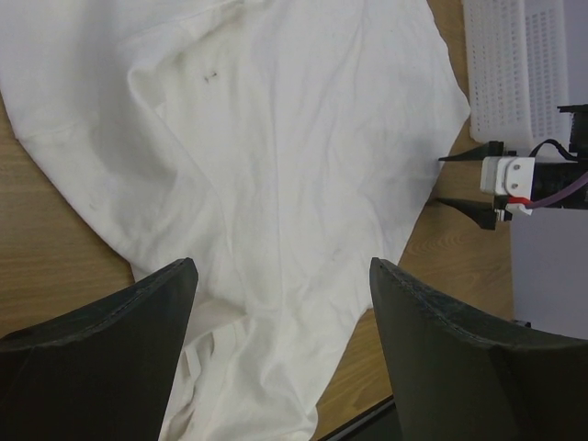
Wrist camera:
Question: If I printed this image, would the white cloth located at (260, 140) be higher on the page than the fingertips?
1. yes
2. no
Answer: 1. yes

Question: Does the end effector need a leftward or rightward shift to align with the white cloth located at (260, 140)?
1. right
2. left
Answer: 2. left

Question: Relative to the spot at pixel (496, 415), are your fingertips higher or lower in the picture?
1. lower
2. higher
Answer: 2. higher

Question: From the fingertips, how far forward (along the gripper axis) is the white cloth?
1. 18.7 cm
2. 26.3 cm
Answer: 1. 18.7 cm

